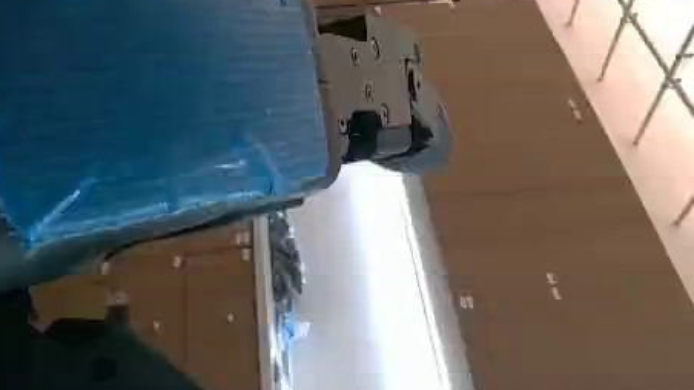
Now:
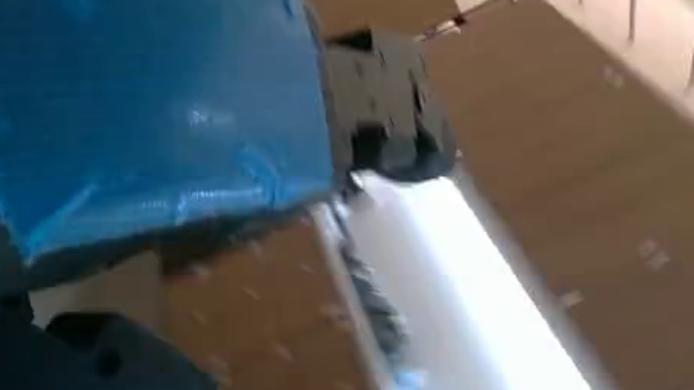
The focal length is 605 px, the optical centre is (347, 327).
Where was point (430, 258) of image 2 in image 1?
[350, 218]
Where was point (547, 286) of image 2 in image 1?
[448, 285]
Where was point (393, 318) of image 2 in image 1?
[296, 264]
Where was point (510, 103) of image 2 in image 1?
[474, 96]
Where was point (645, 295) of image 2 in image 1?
[532, 320]
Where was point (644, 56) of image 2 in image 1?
[605, 99]
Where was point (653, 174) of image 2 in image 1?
[576, 212]
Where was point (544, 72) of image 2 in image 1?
[514, 79]
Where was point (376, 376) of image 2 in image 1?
[268, 320]
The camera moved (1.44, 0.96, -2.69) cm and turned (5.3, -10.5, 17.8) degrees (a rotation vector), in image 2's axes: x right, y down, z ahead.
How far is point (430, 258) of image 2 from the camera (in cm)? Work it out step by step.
Match in image 1: (350, 218)
Lens distortion: small
Without the rotation = (350, 218) rotated by (-5.3, 10.5, -17.8) degrees = (435, 260)
Disparity in x = 435 - 430 = 5 px, too small to triangulate
Depth ≈ 259.1 cm
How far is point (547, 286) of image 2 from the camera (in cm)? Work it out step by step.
Match in image 1: (448, 285)
Lens distortion: small
Without the rotation = (448, 285) rotated by (-5.3, 10.5, -17.8) degrees = (554, 292)
Disparity in x = 554 - 547 = 7 px, too small to triangulate
Depth ≈ 198.8 cm
